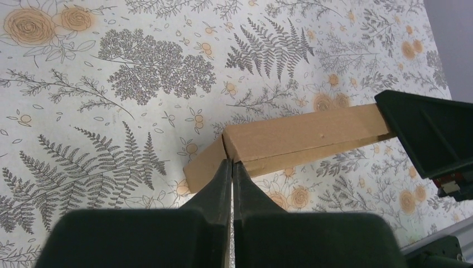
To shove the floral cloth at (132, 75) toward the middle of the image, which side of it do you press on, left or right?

Left

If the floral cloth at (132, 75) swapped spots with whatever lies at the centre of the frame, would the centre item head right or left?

Left

